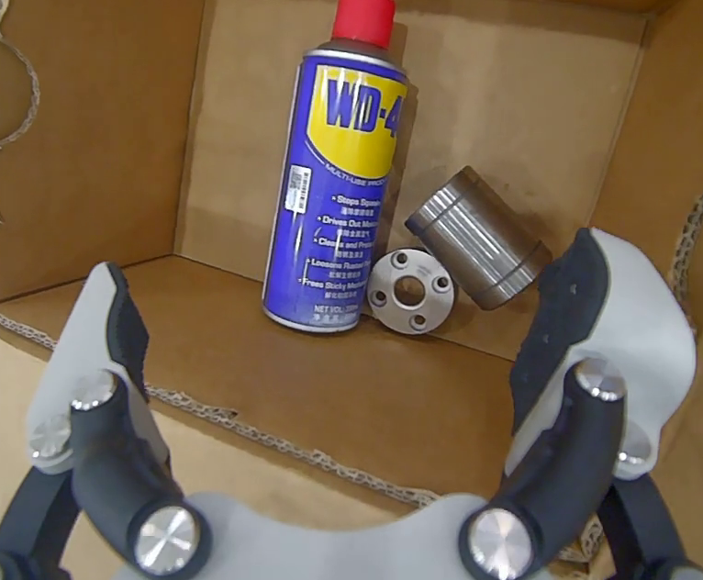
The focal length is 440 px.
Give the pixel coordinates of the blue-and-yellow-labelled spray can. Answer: (340, 176)
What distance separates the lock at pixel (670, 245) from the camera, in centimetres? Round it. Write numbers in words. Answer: No lock visible.
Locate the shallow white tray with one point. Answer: Not found.
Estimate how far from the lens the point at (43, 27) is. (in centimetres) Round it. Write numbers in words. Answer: Twenty centimetres.
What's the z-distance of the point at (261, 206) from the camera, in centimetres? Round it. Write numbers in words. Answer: Thirty-two centimetres.
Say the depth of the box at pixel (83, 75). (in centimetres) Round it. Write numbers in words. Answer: Twenty-three centimetres.
